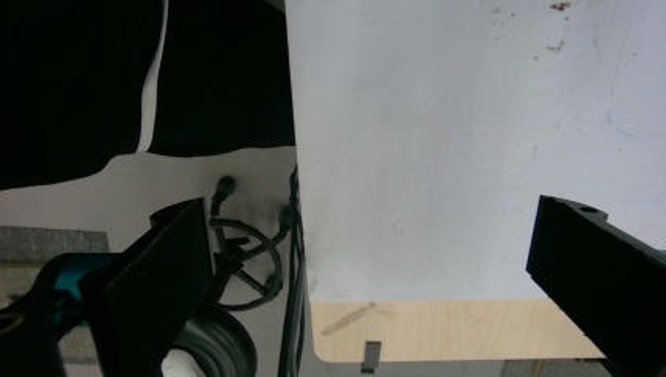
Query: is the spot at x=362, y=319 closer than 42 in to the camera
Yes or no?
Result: yes
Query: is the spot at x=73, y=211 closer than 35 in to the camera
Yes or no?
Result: no
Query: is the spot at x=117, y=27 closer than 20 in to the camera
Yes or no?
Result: yes
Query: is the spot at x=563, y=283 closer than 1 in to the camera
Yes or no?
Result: no
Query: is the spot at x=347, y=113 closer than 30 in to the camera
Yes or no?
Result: yes
